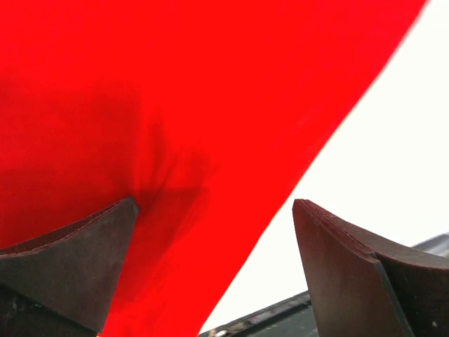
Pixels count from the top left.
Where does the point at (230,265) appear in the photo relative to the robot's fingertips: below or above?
below
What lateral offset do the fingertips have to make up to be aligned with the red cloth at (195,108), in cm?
left: 1.1 cm
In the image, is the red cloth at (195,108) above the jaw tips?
yes
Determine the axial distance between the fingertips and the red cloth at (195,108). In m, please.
0.043 m
